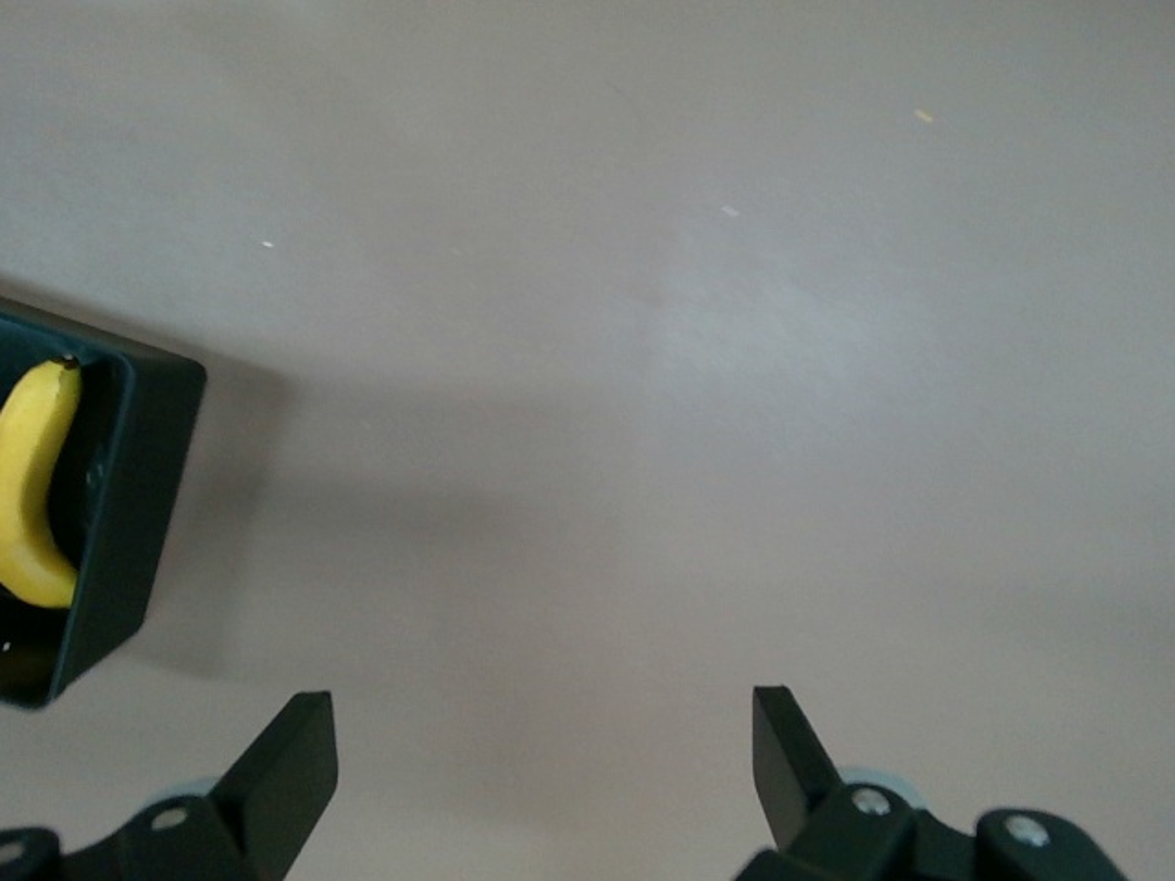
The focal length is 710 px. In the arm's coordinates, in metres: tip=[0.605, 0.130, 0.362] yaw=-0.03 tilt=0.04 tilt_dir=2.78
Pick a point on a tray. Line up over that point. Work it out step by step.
Tray: pixel (129, 498)
Spot straight below the gripper: (592, 473)
Error right in the picture ≈ -0.296 m
Error up in the picture ≈ -0.003 m
Picture right, in the arm's axes = (cos(yaw), sin(yaw)) = (cos(-0.03), sin(-0.03)) = (1.000, -0.030)
Picture up, in the arm's axes = (-sin(yaw), cos(yaw)) = (0.030, 1.000)
Move = error right × picture right + error up × picture up = -0.296 × (1.000, -0.030) + (-0.003) × (0.030, 1.000) = (-0.296, 0.006) m
Target = tip + move = (0.605, 0.130) + (-0.296, 0.006) = (0.309, 0.136) m
Length of the move = √((-0.296)² + 0.006²) = 0.296 m
Lined up before moving (within 0.02 m)? 0.296 ≥ 0.02, so no
